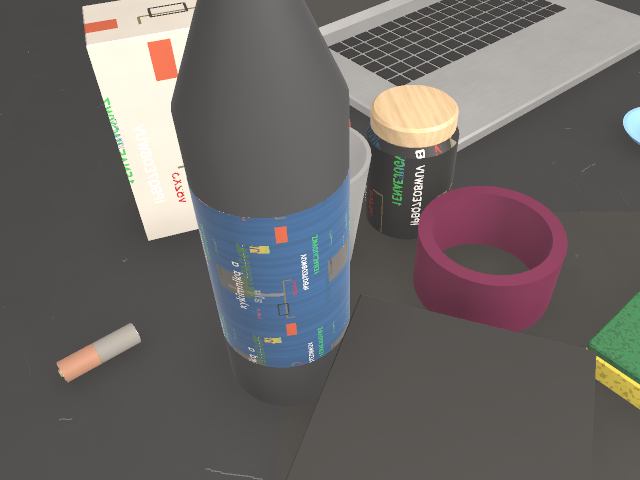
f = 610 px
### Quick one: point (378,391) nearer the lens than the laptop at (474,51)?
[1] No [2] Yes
[2]

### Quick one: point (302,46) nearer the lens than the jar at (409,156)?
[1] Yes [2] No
[1]

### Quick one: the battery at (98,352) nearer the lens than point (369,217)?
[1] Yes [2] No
[1]

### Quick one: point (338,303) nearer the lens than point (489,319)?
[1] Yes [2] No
[1]

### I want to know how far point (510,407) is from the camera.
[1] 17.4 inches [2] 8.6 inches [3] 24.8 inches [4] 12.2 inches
[4]

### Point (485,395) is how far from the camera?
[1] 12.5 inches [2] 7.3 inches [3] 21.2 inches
[1]

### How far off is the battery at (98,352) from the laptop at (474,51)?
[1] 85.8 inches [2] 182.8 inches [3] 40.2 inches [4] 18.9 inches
[4]

